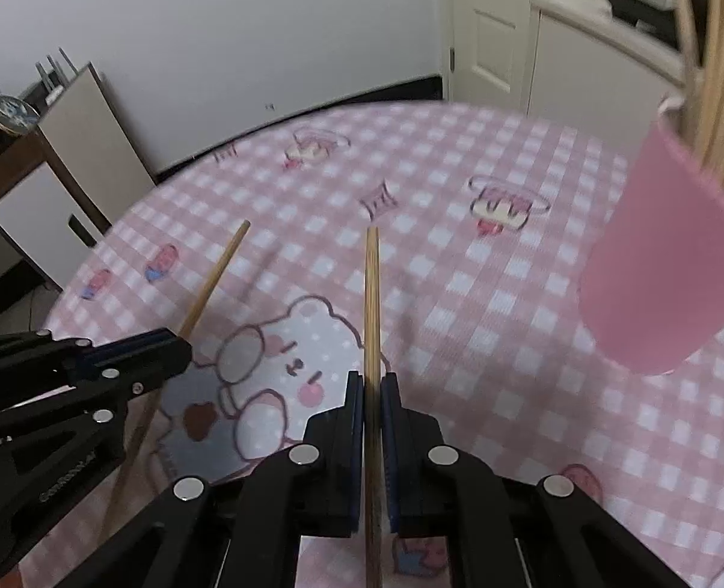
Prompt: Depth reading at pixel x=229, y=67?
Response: 1178 mm.

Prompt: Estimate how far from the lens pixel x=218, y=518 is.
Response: 64 mm.

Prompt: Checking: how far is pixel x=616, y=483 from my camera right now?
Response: 122 mm.

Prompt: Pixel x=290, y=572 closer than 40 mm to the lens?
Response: Nope.

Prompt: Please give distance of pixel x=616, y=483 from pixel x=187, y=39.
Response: 1553 mm.

